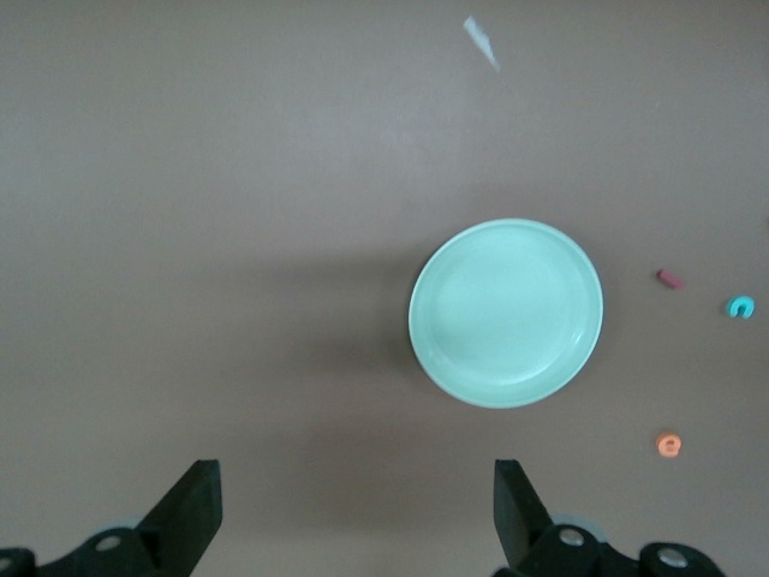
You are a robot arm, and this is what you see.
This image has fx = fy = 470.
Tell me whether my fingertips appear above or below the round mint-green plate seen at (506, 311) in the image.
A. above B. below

B

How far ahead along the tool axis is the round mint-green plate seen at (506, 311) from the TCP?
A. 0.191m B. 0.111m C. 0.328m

C

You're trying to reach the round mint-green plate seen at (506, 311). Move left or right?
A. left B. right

B

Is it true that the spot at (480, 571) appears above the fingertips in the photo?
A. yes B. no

B

